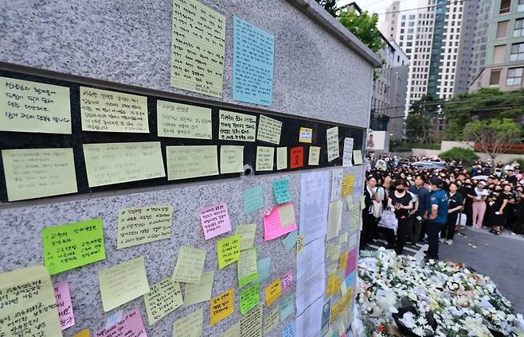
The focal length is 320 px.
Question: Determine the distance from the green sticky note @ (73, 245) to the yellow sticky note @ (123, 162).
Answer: 4.9 in

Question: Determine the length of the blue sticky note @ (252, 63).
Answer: 6.1 in

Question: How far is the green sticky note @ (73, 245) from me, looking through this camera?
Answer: 16.3 in

